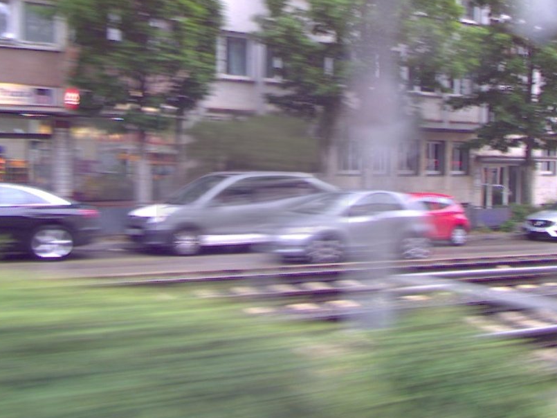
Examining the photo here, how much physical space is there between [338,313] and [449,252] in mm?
8985

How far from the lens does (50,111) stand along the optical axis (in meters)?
19.9

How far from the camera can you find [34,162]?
20082 mm

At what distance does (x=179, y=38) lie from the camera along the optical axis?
15.8m

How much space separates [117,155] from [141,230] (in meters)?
12.4

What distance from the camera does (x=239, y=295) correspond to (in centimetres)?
863

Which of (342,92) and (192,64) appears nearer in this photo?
(192,64)

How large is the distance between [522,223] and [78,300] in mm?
17998

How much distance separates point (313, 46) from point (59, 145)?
8.12 m

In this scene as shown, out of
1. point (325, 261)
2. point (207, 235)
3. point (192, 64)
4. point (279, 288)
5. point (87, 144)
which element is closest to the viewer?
point (279, 288)

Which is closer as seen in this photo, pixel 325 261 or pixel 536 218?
pixel 325 261

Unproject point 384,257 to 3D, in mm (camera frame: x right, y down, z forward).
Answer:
(546, 243, 3586)

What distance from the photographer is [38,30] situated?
1940 centimetres

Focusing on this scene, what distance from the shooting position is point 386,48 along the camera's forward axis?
351 cm

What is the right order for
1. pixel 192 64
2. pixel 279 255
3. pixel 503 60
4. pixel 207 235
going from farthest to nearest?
pixel 503 60
pixel 192 64
pixel 207 235
pixel 279 255

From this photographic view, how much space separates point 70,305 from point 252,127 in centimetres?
1704

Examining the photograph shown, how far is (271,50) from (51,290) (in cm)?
1391

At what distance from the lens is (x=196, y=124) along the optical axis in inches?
896

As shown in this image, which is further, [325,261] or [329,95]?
[329,95]

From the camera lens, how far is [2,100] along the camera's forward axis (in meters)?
18.8

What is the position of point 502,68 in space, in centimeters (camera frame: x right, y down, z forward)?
(819, -494, 2526)

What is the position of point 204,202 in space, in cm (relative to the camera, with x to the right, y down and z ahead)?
(-166, -14, 1505)

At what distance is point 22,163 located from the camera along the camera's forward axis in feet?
75.8
